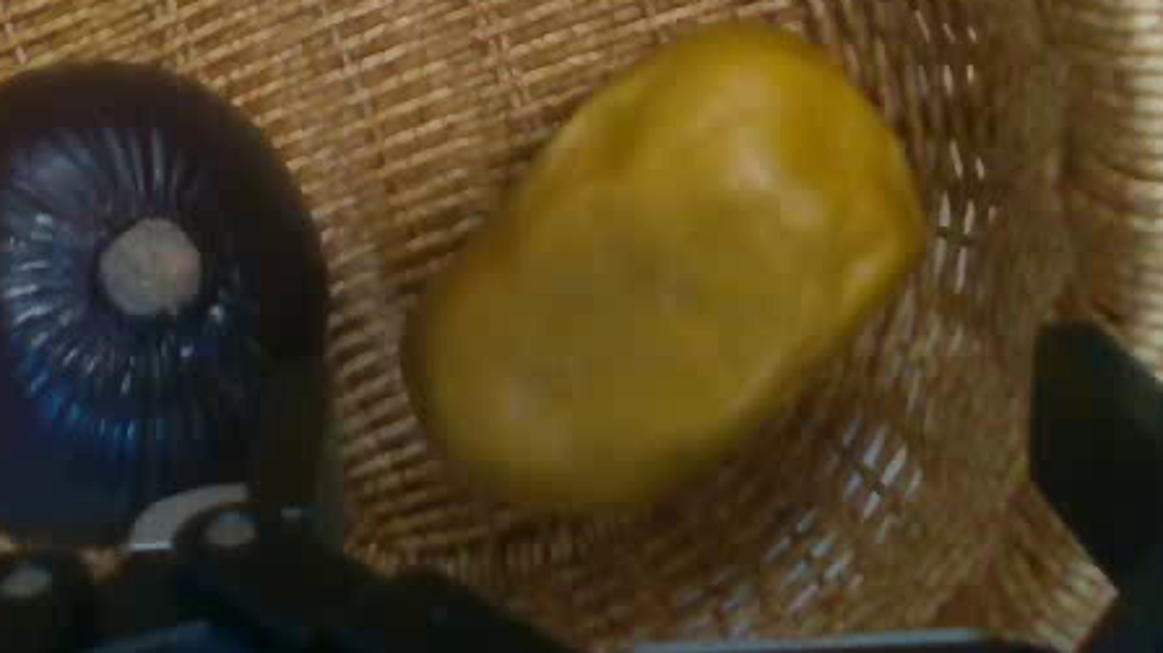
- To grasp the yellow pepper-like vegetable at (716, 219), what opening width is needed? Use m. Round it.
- Just about 0.06 meters.
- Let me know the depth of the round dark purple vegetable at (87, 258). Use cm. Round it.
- About 22 centimeters.
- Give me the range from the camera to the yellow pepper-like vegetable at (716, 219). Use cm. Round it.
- 24 centimeters.
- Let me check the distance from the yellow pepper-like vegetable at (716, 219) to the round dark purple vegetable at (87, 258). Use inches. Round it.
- Roughly 4 inches.
